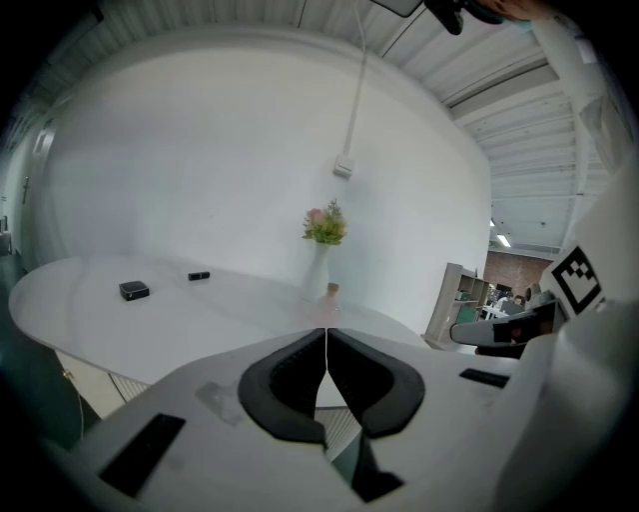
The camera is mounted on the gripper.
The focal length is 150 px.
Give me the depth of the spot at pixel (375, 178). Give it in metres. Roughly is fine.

Looks like 0.70 metres.

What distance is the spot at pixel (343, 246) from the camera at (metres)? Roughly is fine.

0.70 metres, roughly.

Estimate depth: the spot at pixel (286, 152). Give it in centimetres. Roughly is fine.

The spot at pixel (286, 152) sits about 57 centimetres away.

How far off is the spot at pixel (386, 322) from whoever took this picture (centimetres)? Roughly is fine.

44 centimetres from the camera.

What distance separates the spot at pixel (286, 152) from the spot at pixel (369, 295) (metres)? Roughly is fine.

Somewhere around 0.80 metres.

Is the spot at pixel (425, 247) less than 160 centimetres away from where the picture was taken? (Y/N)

Y.

